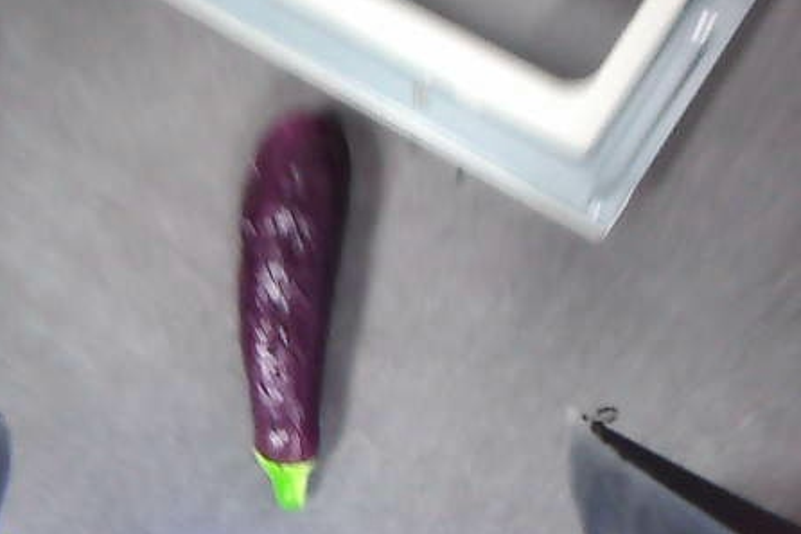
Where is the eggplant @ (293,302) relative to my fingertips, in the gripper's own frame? Left 1 millimeter, down 52 millimeters, forward 180 millimeters
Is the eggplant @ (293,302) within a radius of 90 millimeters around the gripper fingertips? No
